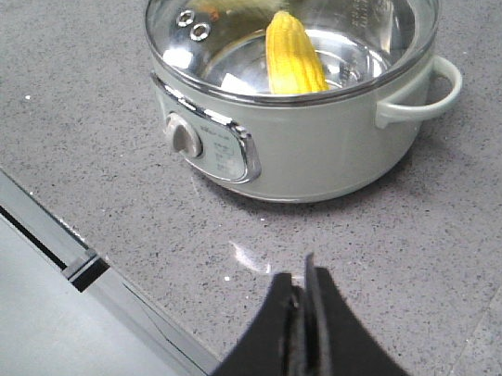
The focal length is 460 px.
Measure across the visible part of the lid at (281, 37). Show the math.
True size ≈ 22.0 cm
Opposite edges: (148, 37), (432, 37)
Size in the image = 432 − 148 = 284 px
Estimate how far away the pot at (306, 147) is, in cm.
34.8
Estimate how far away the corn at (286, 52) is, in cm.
43.1
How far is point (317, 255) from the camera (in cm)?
38.8
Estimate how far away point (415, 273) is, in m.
0.37
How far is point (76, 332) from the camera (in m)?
1.20
